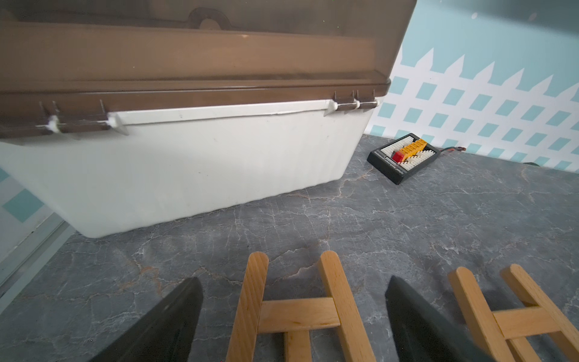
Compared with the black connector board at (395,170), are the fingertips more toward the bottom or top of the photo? bottom
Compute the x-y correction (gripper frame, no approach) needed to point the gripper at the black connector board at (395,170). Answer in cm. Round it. right: 16 centimetres, down: 5 centimetres
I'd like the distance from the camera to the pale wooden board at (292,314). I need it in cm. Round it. 16 centimetres
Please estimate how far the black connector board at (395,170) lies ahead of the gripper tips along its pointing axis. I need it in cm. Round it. 23 centimetres
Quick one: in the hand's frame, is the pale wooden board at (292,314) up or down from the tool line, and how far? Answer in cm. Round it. down: 7 centimetres
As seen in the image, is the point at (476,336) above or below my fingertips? below
